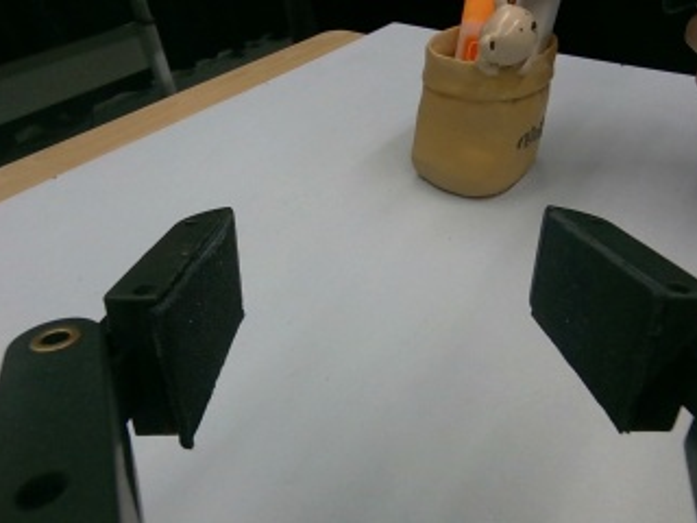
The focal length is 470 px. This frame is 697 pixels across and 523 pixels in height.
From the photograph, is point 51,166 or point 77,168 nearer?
point 77,168

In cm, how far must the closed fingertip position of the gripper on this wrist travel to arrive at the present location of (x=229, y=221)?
4.0

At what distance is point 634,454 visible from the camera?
0.166 meters

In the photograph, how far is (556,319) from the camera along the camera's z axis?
0.333ft

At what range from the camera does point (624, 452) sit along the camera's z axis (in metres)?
0.167

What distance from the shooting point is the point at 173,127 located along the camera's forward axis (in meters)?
0.386

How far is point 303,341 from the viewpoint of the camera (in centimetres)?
21.5

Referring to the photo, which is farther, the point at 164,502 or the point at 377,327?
the point at 377,327

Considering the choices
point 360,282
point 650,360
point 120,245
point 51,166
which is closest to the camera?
point 650,360

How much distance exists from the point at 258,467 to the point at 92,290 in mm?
141

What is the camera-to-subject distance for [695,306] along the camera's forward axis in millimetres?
72

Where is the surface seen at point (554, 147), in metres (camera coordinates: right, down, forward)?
(0.141, -0.078, 0.321)

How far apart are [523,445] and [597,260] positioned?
10.9 cm

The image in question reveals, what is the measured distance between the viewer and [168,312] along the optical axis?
0.075 meters

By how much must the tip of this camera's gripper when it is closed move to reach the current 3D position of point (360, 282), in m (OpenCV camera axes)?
(-0.005, 0.008, 0.128)

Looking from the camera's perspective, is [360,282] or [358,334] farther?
[360,282]

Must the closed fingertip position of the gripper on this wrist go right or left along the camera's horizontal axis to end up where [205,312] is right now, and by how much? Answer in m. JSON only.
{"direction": "left", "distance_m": 0.039}

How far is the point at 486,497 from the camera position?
159 millimetres

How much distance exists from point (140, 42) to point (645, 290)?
1895 mm

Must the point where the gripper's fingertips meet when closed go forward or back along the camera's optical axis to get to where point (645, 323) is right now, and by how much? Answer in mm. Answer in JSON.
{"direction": "back", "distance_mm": 35}

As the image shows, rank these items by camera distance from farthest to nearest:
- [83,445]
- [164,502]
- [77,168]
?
1. [77,168]
2. [164,502]
3. [83,445]

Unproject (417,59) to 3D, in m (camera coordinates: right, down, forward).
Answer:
(0.067, -0.197, 0.459)

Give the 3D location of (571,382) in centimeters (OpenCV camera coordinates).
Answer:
(9.0, 4.9, 18.9)

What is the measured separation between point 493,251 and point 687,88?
26.3 cm

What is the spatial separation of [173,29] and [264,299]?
228.2cm

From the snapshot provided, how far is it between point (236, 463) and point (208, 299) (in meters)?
0.109

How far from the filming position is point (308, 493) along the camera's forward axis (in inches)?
6.48
